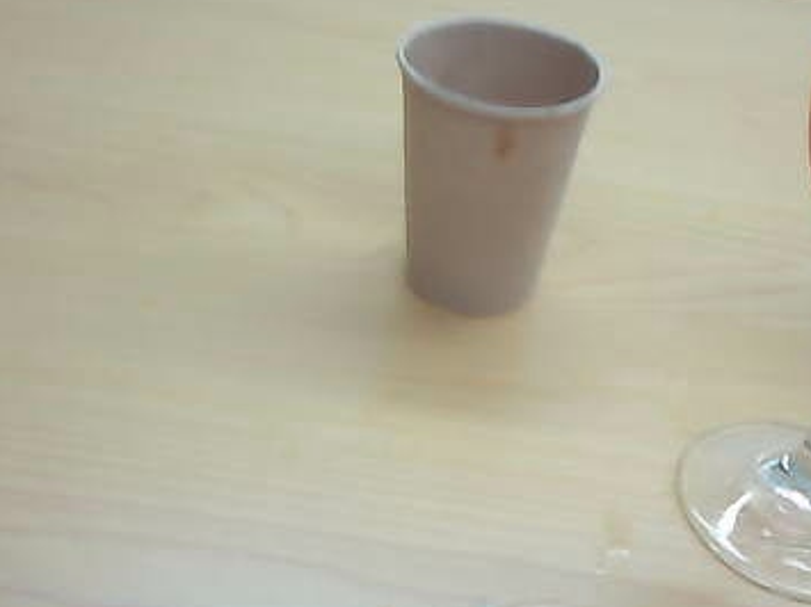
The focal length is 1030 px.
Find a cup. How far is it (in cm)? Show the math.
Position in the image: (542, 78)
Opposite edges: (500, 21), (500, 311)
Apparent size = 311 - 21 = 290 px
Actual size ≈ 10.8 cm
Depth = focal length · actual size / apparent size = 1030 · 10.8 / 290 = 38.4 cm
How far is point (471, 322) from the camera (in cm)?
38.8
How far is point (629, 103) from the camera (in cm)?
55.7
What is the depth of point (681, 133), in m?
0.537
